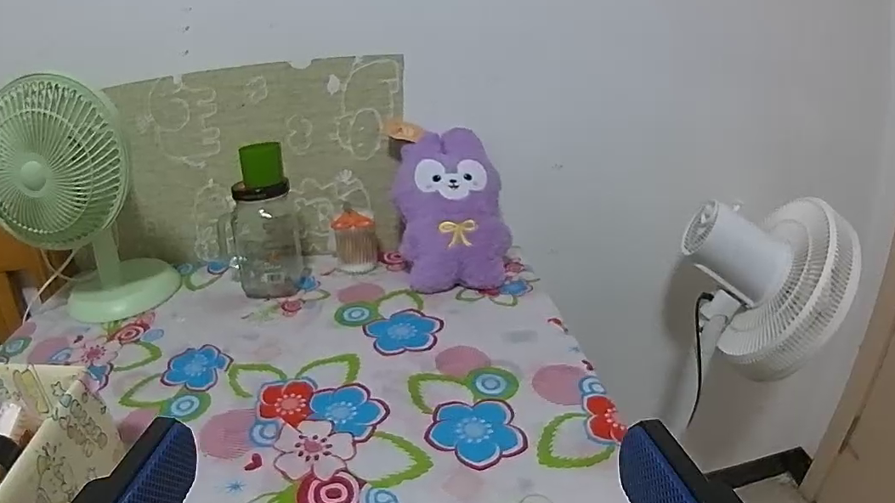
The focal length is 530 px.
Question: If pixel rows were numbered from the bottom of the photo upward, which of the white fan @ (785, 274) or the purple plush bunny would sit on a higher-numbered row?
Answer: the purple plush bunny

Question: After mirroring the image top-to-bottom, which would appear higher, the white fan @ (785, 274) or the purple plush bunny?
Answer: the white fan

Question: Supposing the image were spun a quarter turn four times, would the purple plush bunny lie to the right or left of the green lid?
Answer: right

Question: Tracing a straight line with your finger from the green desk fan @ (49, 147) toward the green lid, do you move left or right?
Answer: right

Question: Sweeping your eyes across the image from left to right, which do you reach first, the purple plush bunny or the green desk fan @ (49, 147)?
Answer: the green desk fan

